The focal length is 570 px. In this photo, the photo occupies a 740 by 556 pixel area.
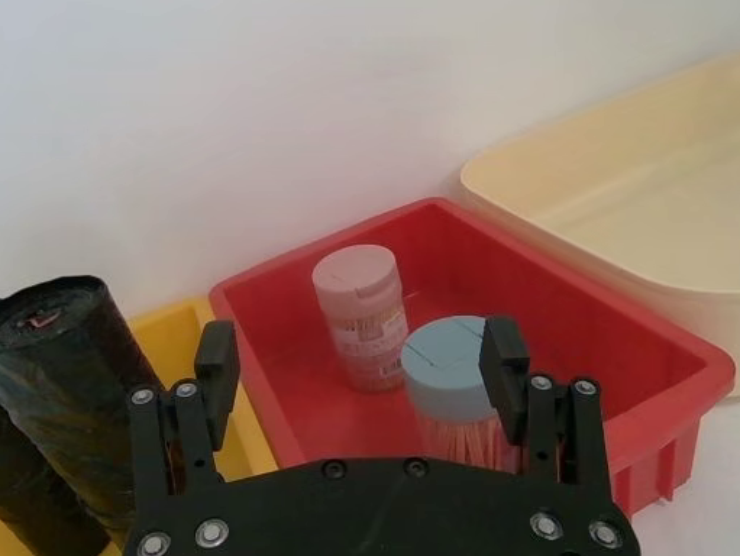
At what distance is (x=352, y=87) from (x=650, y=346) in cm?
25.2

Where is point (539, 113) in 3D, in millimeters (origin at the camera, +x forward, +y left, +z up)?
(494, -144, 140)

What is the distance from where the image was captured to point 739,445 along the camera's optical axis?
0.297 metres

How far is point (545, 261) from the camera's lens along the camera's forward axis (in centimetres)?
33.8

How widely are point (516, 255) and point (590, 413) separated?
21.3cm

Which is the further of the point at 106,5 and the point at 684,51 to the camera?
the point at 684,51

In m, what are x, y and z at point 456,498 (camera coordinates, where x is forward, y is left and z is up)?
(0.113, -0.017, -0.044)

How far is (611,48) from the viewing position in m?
0.505

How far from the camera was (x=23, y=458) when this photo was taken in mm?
259

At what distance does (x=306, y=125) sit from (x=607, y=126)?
0.277 meters

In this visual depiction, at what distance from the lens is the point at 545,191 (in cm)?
50.1

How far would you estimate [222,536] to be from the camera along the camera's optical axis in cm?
10.5

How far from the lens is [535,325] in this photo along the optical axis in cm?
35.6

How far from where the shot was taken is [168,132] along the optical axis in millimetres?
345

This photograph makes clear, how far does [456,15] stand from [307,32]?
122 millimetres

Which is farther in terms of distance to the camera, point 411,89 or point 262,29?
point 411,89

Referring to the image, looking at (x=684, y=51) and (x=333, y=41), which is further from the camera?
(x=684, y=51)

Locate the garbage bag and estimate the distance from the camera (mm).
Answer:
[55, 403], 181 mm
